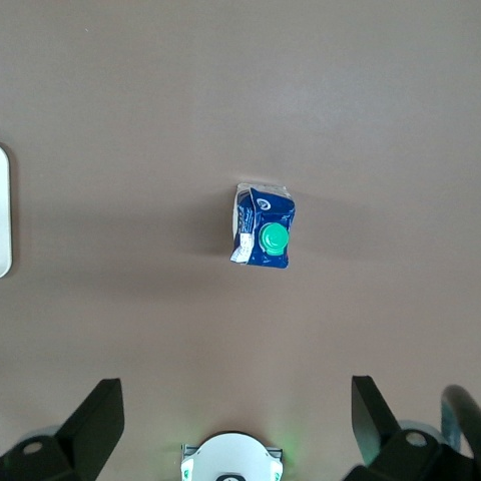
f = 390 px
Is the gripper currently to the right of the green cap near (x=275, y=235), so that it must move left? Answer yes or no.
No.
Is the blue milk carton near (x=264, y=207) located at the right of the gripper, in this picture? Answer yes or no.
Yes.
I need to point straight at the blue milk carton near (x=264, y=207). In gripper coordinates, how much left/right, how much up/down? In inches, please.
Move the gripper 0.6 inches right and 2.6 inches up.
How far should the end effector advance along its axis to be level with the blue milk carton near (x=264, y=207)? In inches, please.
About 11.2 inches, forward only.
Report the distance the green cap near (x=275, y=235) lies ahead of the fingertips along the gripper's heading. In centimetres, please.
Around 27.0 centimetres to go.
